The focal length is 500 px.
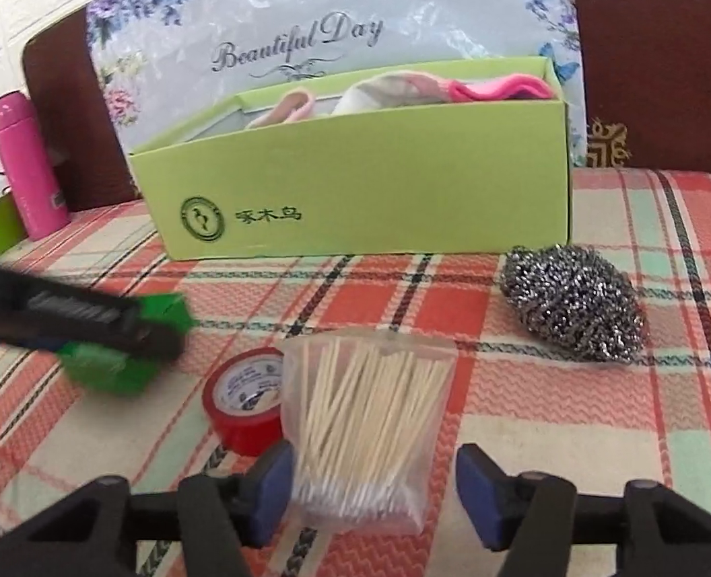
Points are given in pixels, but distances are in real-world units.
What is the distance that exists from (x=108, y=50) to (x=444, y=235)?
43.6 centimetres

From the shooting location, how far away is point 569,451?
6.32 inches

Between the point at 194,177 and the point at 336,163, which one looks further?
the point at 194,177

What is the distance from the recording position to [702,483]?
13.2 cm

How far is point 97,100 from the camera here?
1.652 feet

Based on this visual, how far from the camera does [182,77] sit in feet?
1.49

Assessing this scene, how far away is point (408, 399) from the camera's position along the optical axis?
0.13 m

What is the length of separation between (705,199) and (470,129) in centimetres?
18.7

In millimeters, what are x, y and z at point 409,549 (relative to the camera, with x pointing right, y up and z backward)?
(16, -81, -141)

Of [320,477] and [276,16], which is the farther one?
[276,16]

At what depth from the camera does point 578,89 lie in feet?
1.15

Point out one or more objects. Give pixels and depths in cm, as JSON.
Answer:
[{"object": "red tape roll", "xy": [245, 400], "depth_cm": 18.4}, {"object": "steel scourer", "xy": [571, 302], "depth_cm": 18.9}]

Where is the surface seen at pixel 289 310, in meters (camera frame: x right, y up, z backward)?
(-0.035, -0.012, -0.269)

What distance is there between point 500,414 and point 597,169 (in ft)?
0.88

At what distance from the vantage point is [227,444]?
18.9cm

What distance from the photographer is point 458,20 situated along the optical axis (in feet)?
1.16

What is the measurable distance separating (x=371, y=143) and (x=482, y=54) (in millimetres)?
176

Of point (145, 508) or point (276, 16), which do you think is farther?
point (276, 16)
